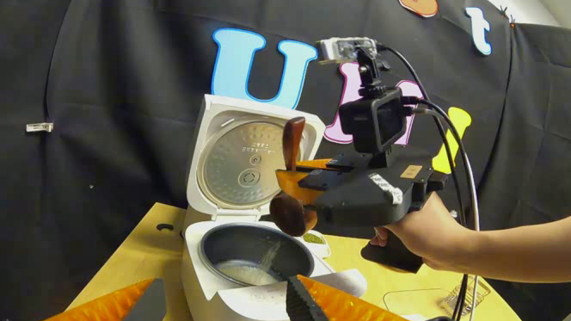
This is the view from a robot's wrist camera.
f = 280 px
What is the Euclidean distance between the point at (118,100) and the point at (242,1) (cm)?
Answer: 53.6cm
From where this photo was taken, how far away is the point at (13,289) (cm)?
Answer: 46.7cm
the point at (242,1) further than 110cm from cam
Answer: No
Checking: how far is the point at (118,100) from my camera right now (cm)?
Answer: 71.8cm
